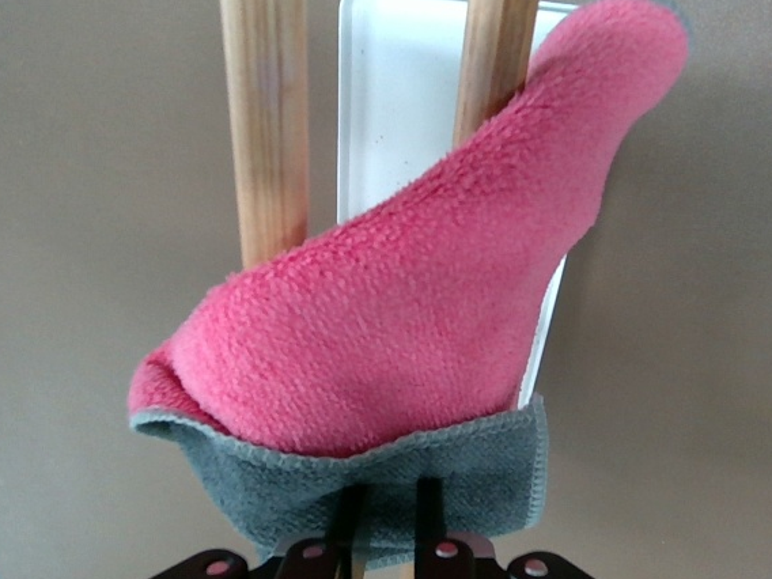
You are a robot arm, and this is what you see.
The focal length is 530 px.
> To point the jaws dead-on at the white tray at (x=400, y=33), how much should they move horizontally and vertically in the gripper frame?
0.1 cm right, 16.8 cm up
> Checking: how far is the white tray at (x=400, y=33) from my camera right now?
20.9 cm
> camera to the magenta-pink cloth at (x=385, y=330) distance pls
11.8 cm
